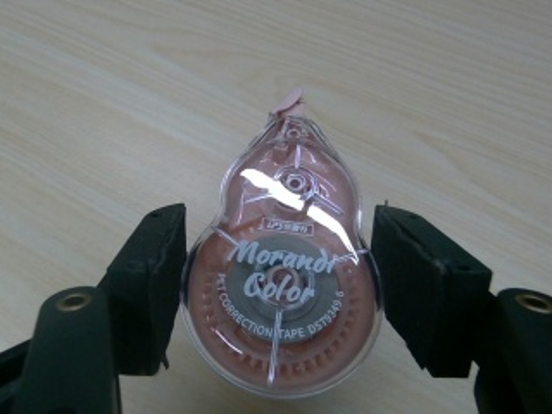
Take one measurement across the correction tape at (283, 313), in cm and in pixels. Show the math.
Actual size ≈ 4.2 cm
Edge pixels: (185, 270), (360, 230)
Size in the image = √((360 - 185)² + (270 - 230)²) = 180 px
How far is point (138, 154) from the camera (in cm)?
18.5
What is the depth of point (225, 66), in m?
0.22
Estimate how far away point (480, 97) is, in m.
0.22
